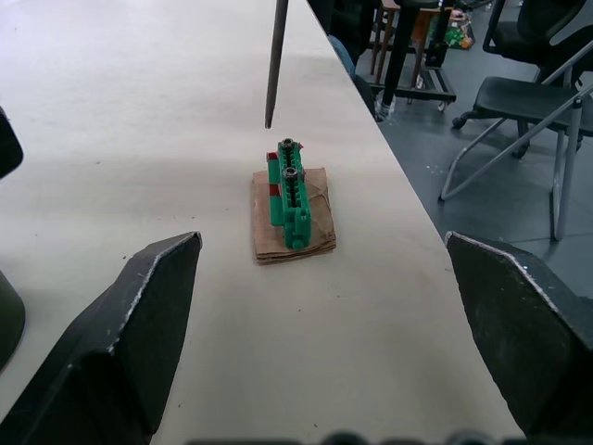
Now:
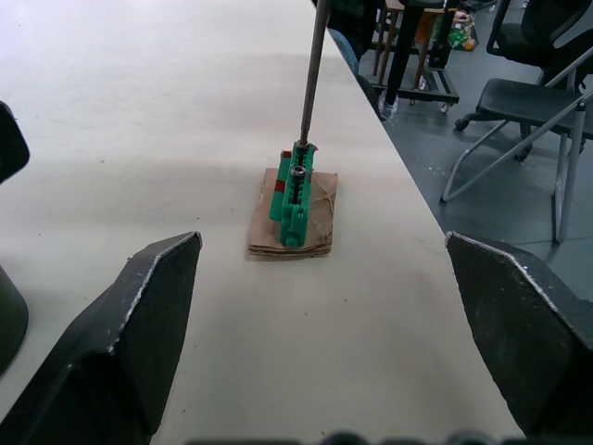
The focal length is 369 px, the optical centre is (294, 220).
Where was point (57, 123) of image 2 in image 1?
[54, 125]
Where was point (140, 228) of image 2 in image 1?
[136, 228]
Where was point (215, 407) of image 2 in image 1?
[211, 402]
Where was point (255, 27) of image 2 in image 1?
[250, 27]
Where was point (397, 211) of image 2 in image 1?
[392, 208]
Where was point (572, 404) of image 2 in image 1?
on the gripper
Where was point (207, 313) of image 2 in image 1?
[202, 311]
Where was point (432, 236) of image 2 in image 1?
[426, 233]
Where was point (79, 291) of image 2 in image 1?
[76, 290]
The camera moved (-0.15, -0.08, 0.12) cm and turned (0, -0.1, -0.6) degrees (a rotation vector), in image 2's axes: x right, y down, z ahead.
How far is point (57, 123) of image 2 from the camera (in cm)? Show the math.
In image 1: (54, 125)
Lens distortion: small
Without the rotation = (54, 125) rotated by (0, 0.1, 0.6) degrees = (56, 123)
Shift in x = 56 - 57 = -1 px, too small to triangulate
Depth: about 18.6 cm
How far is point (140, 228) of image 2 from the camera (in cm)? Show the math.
In image 1: (136, 228)
Lens distortion: small
Without the rotation = (136, 228) rotated by (0, 0.1, 0.6) degrees = (137, 226)
Shift in x = 137 - 140 = -3 px, too small to triangulate
Depth: about 12.9 cm
